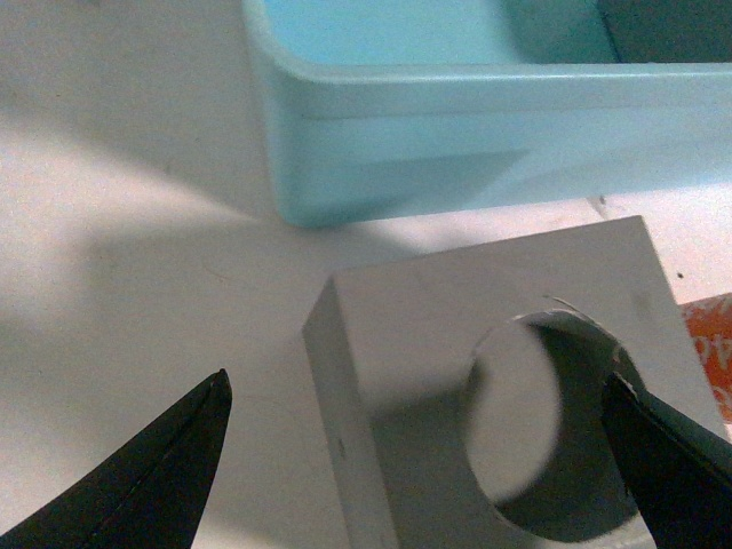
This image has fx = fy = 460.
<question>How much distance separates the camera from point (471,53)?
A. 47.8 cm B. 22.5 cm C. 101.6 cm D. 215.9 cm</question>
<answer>B</answer>
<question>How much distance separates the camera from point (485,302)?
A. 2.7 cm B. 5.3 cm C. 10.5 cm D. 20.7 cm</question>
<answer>C</answer>
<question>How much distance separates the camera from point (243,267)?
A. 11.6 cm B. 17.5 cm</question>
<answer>B</answer>
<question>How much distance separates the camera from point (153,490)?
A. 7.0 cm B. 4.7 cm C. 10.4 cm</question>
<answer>A</answer>
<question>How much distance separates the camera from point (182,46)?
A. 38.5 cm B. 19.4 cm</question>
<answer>B</answer>
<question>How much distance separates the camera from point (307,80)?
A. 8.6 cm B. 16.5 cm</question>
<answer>A</answer>
